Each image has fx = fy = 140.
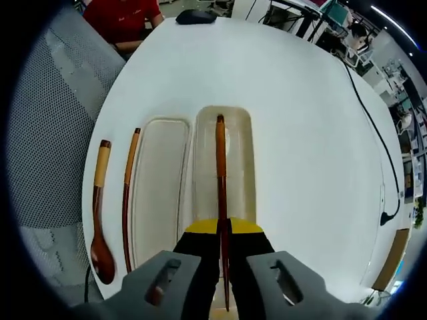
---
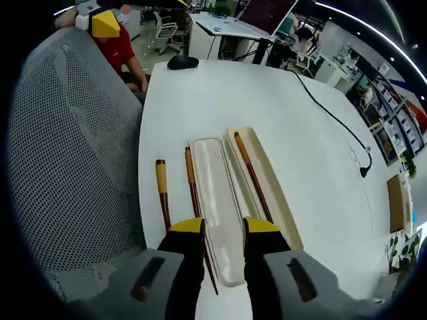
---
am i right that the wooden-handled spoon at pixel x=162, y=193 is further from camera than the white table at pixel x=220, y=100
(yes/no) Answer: no
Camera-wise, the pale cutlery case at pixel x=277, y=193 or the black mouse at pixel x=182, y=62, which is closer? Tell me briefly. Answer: Should be the pale cutlery case.
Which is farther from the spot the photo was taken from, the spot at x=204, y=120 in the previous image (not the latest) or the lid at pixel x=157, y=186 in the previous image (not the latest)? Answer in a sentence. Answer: The spot at x=204, y=120 in the previous image (not the latest) is further.
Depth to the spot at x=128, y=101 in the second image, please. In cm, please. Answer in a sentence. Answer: Its depth is about 23.0cm.
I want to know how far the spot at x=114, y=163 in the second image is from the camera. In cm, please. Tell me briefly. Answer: Around 17.9cm.
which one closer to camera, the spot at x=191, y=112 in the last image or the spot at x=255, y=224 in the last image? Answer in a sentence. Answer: The spot at x=255, y=224 in the last image is closest.
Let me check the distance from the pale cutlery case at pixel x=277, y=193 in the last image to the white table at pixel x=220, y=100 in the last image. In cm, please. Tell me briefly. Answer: Close to 23.7cm.
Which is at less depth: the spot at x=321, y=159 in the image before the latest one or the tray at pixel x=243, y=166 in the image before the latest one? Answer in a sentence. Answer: I'd say the tray at pixel x=243, y=166 in the image before the latest one.
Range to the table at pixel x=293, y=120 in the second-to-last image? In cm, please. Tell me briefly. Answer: About 16.6cm from the camera.
